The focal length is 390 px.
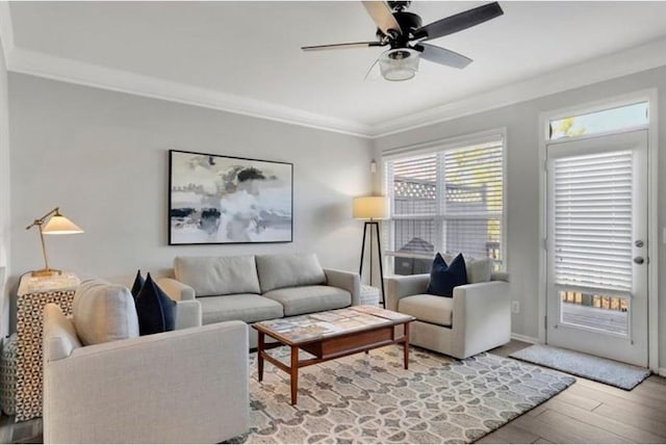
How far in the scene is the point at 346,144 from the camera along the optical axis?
540cm

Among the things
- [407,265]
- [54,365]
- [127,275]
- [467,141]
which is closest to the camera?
[54,365]

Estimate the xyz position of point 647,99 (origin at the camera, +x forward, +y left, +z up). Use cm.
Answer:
(315, -254, 100)

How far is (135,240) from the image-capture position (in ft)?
12.3

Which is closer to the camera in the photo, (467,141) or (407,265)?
(467,141)

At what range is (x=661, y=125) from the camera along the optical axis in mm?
3076

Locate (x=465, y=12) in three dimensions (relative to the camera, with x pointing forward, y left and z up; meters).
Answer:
(2.09, -0.71, 1.12)

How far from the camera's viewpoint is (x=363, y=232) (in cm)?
558

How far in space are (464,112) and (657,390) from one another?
3.07 metres

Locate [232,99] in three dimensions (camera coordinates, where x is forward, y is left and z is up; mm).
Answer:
(4266, 1098, 1348)

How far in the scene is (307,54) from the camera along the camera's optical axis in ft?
10.5

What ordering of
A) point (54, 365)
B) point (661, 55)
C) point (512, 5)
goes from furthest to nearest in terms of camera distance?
point (661, 55) → point (512, 5) → point (54, 365)

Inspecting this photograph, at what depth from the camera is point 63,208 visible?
11.2 ft

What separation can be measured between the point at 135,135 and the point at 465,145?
3.48 meters

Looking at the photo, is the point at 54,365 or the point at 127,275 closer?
the point at 54,365

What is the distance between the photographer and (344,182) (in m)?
5.38

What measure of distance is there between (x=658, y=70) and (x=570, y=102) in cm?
64

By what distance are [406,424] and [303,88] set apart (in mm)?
3200

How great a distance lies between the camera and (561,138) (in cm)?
366

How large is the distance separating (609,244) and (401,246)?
98.4 inches

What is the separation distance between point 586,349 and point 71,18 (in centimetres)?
483

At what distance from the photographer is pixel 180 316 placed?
278 cm

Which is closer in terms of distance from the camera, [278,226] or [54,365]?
[54,365]
